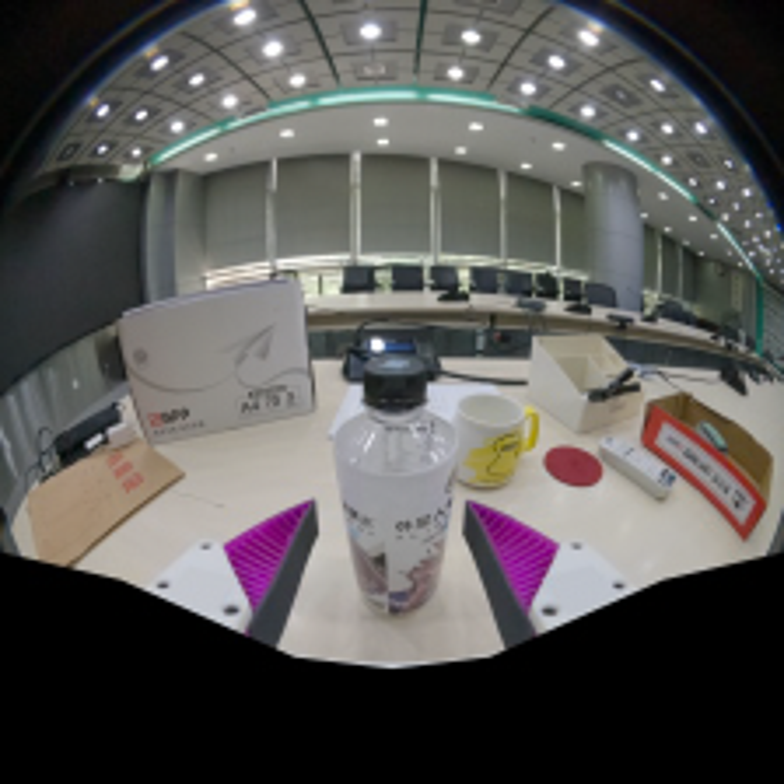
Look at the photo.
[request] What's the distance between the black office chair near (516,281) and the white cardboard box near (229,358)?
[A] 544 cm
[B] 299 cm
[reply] [A]
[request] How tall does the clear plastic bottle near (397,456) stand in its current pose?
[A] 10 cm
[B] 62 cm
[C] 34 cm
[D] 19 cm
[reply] [D]
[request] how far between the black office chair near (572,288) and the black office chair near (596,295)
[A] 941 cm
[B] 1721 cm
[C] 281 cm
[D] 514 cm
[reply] [C]
